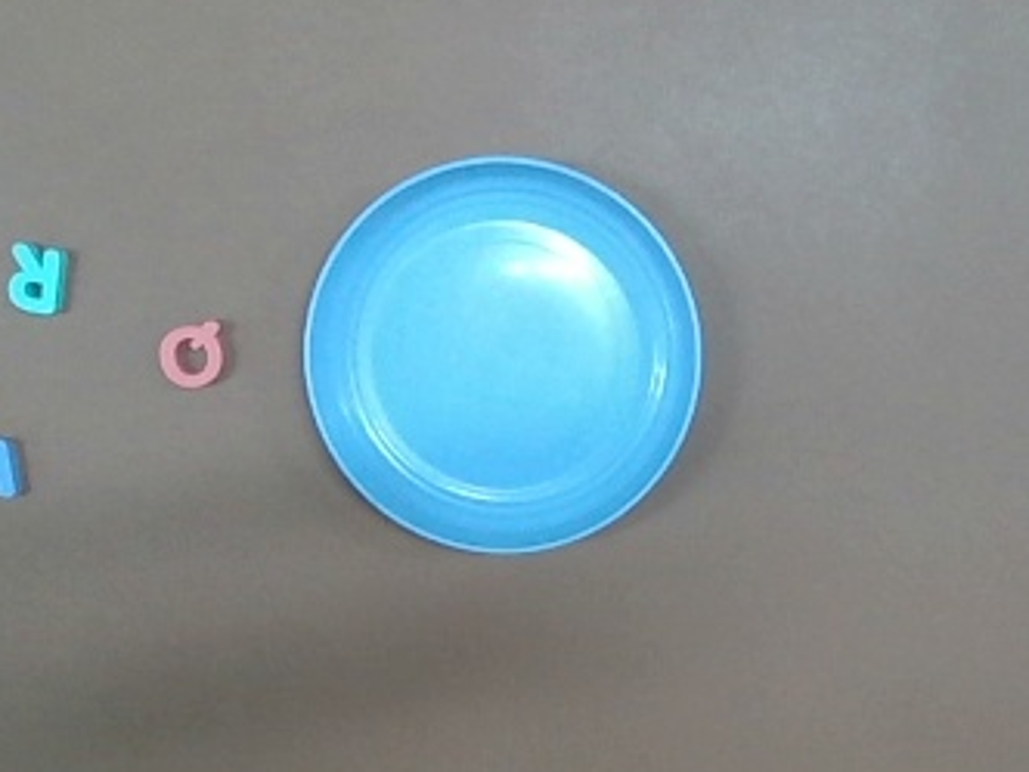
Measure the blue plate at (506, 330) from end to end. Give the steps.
Actual size ~ 19.5 cm
Edge pixels: (363, 216), (641, 494)
Size in the image = sqrt((641 - 363)**2 + (494 - 216)**2) = 393 px
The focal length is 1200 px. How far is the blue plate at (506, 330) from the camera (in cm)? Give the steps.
Depth = focal length * actual size / size in the image = 1200 * 19.5 / 393 = 59.5 cm
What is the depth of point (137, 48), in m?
0.599
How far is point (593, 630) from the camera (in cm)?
64.0
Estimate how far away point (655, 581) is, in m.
0.635
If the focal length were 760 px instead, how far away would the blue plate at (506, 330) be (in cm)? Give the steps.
Depth = focal length * actual size / size in the image = 760 * 19.5 / 393 = 37.7 cm
